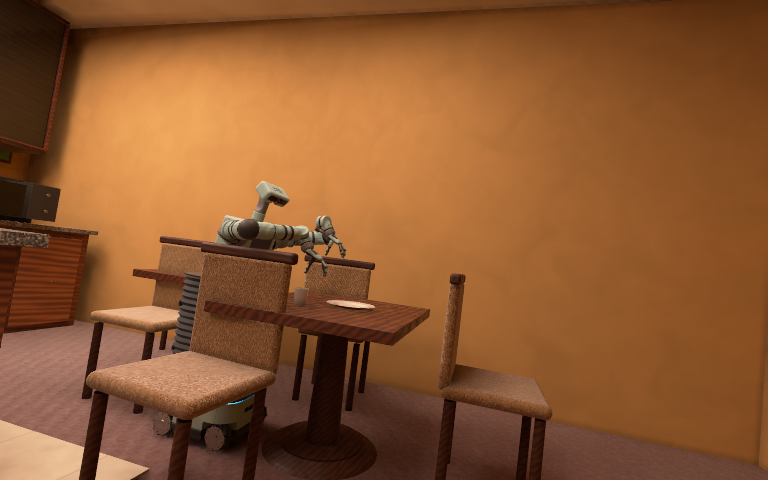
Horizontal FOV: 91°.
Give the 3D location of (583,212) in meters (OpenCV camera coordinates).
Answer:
(1.520, -0.209, 2.900)

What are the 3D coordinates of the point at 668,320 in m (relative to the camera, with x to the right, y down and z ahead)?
(2.017, 0.571, 2.699)

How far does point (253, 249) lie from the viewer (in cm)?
164.1

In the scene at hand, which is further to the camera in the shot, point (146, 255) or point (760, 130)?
point (146, 255)

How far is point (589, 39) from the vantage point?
3.00 meters

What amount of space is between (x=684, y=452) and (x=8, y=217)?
5.59 metres

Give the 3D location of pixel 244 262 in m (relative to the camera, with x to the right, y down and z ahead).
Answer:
(-0.603, 0.097, 1.646)

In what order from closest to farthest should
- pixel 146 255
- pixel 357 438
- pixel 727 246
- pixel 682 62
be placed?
pixel 357 438, pixel 727 246, pixel 682 62, pixel 146 255

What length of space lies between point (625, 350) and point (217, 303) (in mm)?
2749

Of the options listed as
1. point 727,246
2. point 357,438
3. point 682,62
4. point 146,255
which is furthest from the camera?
point 146,255

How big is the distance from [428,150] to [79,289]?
3711mm

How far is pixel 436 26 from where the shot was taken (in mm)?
3328

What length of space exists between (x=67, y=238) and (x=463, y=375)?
3907 mm

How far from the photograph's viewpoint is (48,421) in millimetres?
1924

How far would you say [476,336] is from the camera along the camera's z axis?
3.01 metres

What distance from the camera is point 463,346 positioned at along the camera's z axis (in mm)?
3028

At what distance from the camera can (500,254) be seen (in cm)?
302.2

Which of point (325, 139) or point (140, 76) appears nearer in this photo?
point (325, 139)

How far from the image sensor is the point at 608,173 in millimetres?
2882

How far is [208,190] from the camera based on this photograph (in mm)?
3760

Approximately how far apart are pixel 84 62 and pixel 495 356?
536.1 centimetres

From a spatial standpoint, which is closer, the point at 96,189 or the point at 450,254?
the point at 450,254

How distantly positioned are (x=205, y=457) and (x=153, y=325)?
79.2cm
